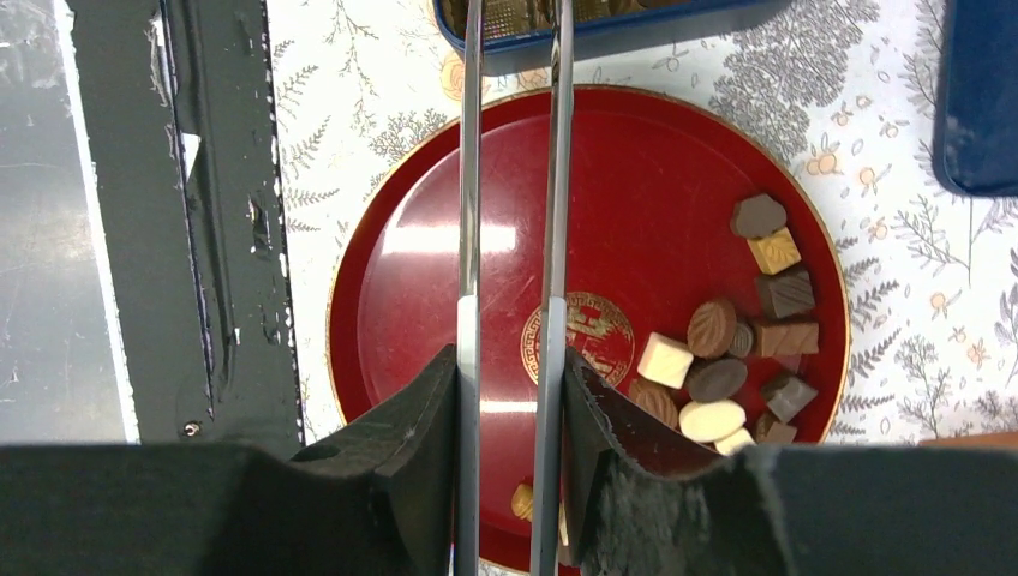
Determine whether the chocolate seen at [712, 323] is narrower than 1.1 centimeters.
No
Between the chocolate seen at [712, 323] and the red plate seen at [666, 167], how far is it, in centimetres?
It comes to 9.3 centimeters.
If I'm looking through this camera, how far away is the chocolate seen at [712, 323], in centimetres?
Approximately 29.4 centimeters.
